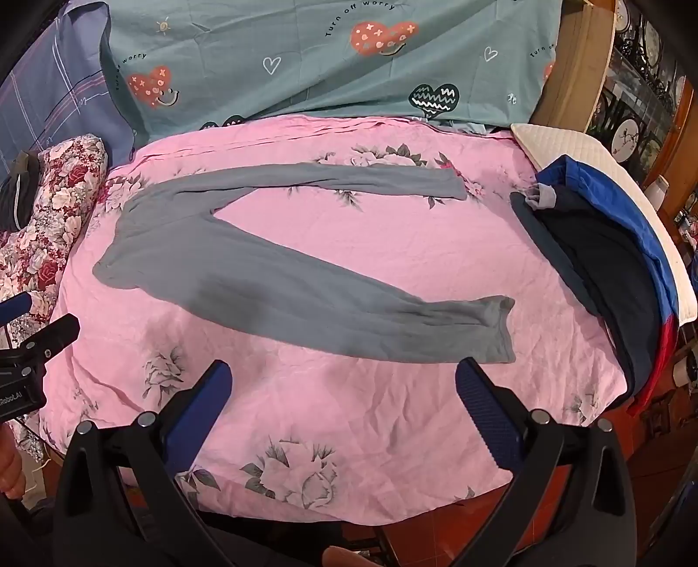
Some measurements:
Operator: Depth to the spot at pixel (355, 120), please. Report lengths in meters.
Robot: 0.566 m
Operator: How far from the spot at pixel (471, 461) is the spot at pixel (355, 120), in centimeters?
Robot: 69.8 cm
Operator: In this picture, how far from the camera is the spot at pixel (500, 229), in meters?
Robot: 0.442 m
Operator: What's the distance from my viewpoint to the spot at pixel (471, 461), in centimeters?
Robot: 22.8 cm
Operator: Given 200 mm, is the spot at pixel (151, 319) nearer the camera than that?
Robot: no
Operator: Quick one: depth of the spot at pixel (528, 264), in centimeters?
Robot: 40.1 cm
